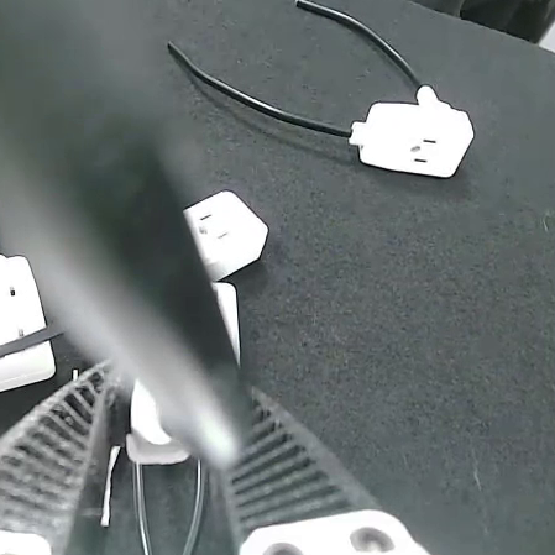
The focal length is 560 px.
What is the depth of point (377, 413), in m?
0.207
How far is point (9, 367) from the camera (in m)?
0.191
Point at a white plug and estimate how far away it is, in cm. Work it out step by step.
Pixel: (423, 137)
Edges: (365, 121), (472, 137)
Span in pixels = √((472 − 365)² + (137 − 121)²) = 108 px
Physical span ≈ 5.0 cm
Distance = focal length × physical span / span in pixels = 560 × 5.0 / 108 = 25.9 cm
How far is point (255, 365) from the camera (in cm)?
21.3
